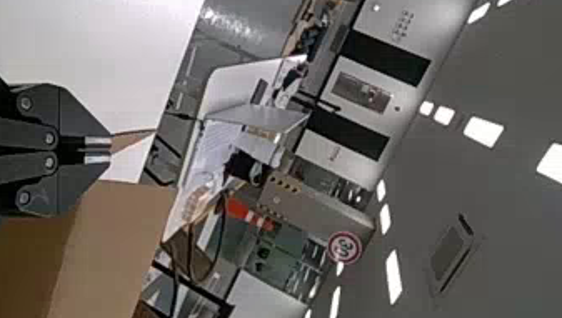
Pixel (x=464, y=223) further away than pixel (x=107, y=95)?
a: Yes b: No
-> a
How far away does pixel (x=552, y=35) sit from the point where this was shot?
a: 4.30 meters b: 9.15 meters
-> a
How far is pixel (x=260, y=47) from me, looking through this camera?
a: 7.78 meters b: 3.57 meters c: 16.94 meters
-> b
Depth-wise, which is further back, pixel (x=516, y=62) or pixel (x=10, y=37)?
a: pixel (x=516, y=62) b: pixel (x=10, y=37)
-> a
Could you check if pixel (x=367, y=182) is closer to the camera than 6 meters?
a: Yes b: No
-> b
